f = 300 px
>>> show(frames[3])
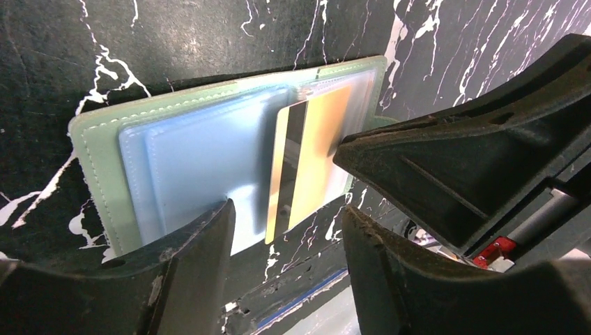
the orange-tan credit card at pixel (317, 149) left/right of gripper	right
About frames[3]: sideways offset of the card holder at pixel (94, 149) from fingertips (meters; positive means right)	-0.061
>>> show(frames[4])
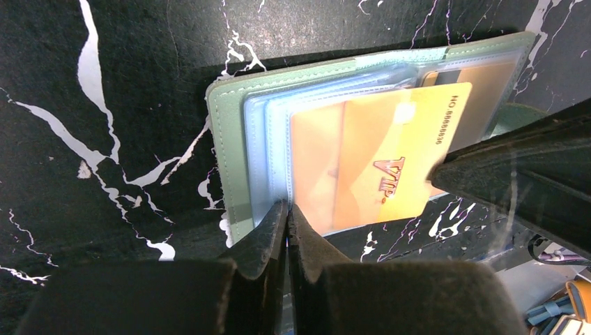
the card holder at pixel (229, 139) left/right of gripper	left
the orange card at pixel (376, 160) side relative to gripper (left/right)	right
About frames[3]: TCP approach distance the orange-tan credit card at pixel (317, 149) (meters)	0.037
